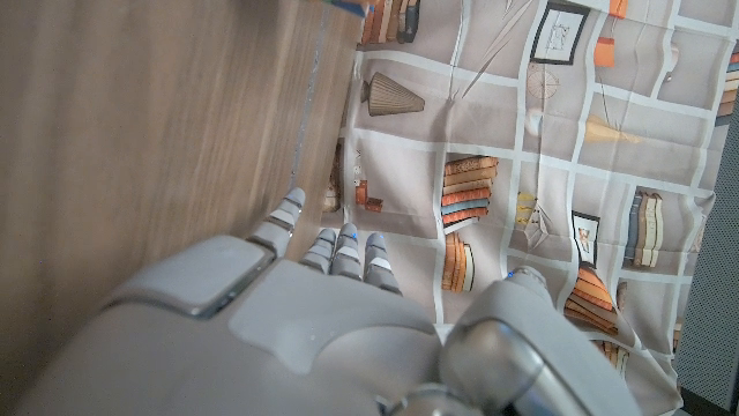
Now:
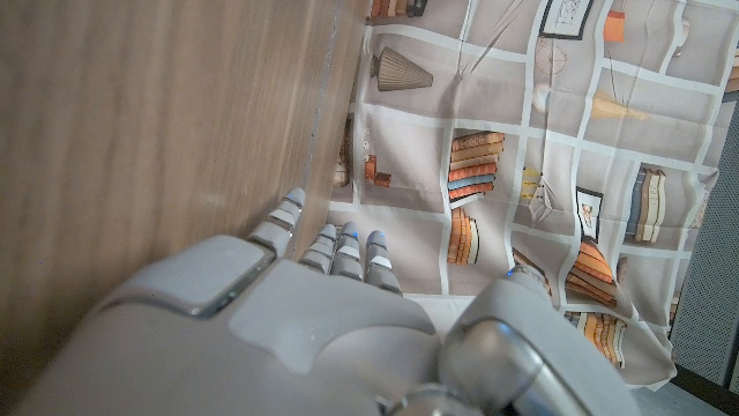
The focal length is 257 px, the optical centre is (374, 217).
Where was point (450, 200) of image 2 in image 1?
[444, 225]
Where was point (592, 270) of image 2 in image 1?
[591, 297]
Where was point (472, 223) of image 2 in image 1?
[467, 249]
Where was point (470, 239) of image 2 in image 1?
[465, 265]
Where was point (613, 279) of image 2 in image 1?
[613, 305]
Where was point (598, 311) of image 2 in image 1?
[599, 339]
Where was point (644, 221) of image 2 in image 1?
[643, 245]
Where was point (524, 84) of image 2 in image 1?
[516, 109]
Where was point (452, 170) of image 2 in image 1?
[445, 194]
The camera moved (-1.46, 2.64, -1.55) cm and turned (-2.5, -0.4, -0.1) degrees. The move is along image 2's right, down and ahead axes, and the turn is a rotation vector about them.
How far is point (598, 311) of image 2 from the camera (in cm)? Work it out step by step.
In image 1: (599, 339)
Lens distortion: small, but non-square pixels can throw off triangulation
Estimated depth ≈ 61.9 cm
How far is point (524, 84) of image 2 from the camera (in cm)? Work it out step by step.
In image 1: (516, 109)
Lens distortion: small, but non-square pixels can throw off triangulation
Estimated depth ≈ 54.0 cm
